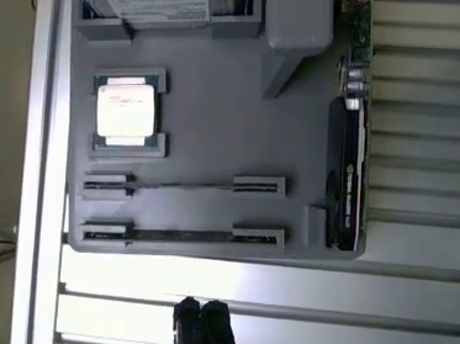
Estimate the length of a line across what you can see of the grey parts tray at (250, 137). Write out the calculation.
True span ≈ 16.6 cm
Edges: (216, 256), (222, 17)
Apparent span = √((222 - 216)² + (256 - 17)²) = 239 px
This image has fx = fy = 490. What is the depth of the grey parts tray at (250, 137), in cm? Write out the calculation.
Depth = focal length × true span / apparent span = 490 × 16.6 / 239 = 34.0 cm
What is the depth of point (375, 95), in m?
0.349
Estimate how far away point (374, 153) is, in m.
0.349
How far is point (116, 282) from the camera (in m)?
0.372
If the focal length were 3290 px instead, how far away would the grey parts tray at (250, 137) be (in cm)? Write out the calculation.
Depth = focal length × true span / apparent span = 3290 × 16.6 / 239 = 228.5 cm
